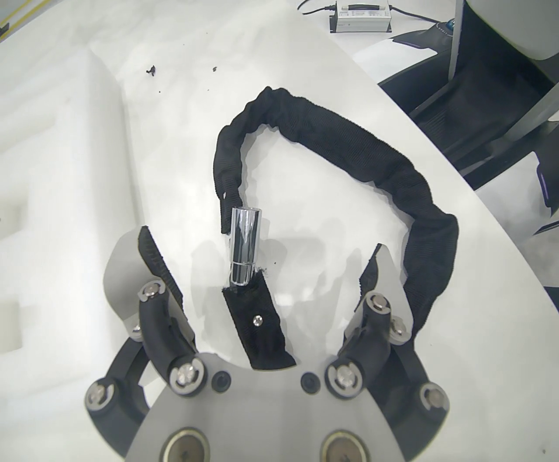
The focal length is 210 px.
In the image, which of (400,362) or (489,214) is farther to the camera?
(489,214)

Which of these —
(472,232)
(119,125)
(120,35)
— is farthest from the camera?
(120,35)

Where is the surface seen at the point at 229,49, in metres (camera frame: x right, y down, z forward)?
(-0.042, -0.208, 0.225)

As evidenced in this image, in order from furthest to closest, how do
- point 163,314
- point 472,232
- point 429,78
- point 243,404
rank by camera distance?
point 429,78 → point 472,232 → point 163,314 → point 243,404

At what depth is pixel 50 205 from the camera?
0.153 meters

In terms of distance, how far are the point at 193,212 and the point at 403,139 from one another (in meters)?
0.191

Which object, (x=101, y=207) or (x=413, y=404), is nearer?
(x=413, y=404)

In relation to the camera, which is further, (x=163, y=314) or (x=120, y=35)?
(x=120, y=35)

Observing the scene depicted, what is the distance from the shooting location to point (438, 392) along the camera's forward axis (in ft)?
0.205

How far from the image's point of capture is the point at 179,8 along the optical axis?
253 millimetres

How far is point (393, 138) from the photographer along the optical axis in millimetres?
176

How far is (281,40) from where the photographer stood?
22.1 cm

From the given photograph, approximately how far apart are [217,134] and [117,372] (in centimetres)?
19.1

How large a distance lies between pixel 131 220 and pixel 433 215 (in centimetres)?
22.7

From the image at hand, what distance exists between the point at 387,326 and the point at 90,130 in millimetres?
238

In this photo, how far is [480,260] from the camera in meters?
0.143

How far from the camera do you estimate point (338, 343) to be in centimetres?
14.3

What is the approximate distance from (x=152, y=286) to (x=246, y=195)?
110mm

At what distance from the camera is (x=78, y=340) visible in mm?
123

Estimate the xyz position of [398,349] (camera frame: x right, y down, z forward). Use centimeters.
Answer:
(4.9, 4.3, 7.6)

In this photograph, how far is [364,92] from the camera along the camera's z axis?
0.192 meters

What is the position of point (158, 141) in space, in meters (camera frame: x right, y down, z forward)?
(-0.106, -0.091, 0.201)

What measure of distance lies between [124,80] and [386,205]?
31.0cm
